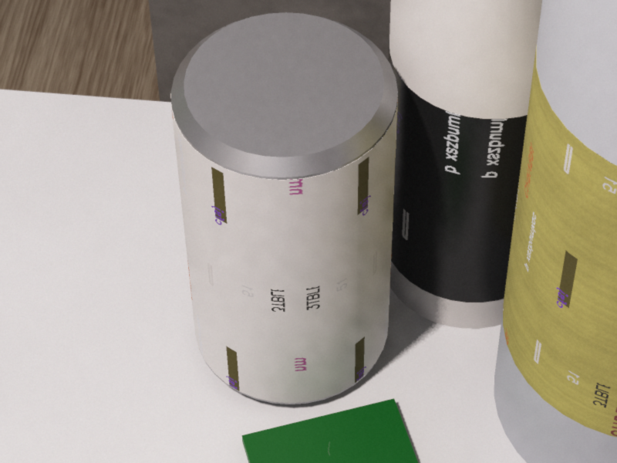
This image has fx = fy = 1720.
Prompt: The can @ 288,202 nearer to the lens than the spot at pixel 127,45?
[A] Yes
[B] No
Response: [A] Yes

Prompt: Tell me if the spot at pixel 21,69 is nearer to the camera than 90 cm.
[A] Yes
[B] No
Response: [B] No

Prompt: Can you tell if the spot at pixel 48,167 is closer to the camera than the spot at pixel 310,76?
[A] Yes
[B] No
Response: [B] No

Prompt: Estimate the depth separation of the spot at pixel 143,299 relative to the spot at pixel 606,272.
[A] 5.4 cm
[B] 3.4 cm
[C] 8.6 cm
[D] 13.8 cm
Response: [D] 13.8 cm

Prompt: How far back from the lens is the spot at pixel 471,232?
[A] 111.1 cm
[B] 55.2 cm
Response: [B] 55.2 cm

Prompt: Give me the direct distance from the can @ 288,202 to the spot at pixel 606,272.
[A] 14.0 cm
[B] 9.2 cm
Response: [B] 9.2 cm

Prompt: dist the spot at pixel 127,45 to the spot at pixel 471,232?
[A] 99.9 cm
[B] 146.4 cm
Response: [B] 146.4 cm

